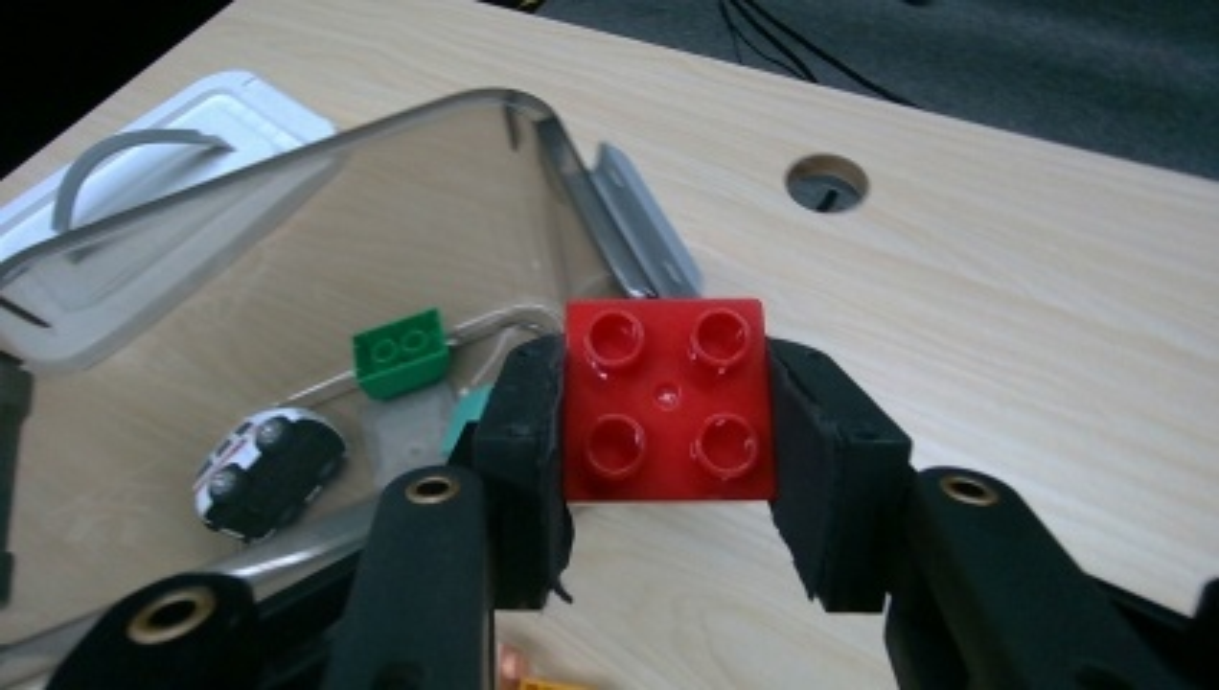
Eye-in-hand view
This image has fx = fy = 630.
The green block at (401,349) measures 5 centimetres across.
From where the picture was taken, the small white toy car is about 28 centimetres away.
